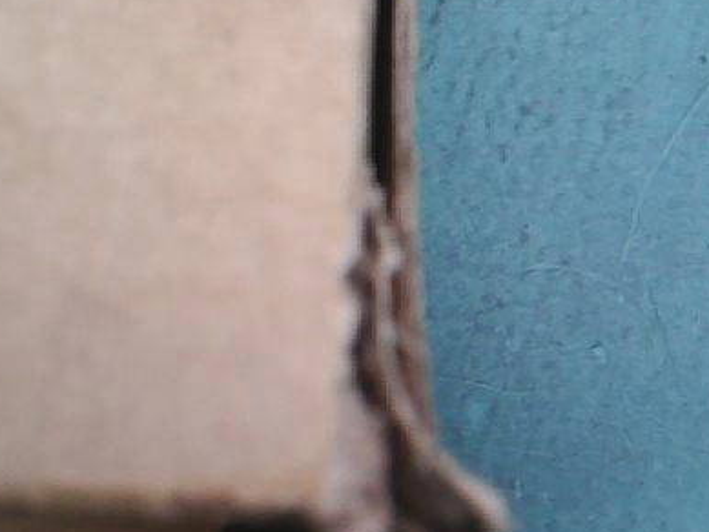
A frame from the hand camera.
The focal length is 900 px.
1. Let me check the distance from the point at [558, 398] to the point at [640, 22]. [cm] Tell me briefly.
Straight line: 11.3 centimeters.
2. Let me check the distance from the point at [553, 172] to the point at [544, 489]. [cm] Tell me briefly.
Straight line: 8.7 centimeters.
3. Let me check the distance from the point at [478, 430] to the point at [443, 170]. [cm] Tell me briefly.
Straight line: 7.5 centimeters.
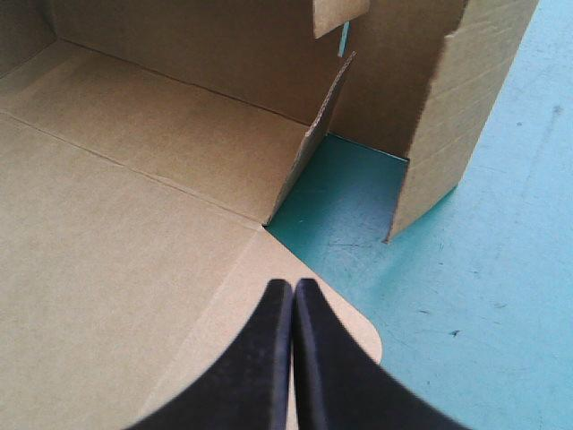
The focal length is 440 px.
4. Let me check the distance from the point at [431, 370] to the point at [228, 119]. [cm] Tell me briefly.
Straight line: 22.6 centimeters.
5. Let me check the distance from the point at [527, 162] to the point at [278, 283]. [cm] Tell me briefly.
Straight line: 27.7 centimeters.
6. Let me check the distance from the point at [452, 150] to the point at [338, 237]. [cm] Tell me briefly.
Straight line: 8.7 centimeters.
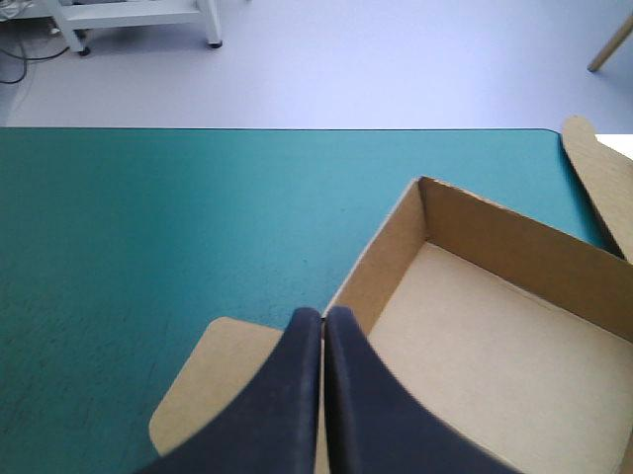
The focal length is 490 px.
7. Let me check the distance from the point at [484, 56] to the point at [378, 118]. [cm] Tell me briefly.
Straight line: 54.7 centimeters.
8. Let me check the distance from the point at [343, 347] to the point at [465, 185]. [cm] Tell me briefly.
Straight line: 56.6 centimeters.
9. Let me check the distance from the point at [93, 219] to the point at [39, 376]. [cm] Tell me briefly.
Straight line: 19.4 centimeters.
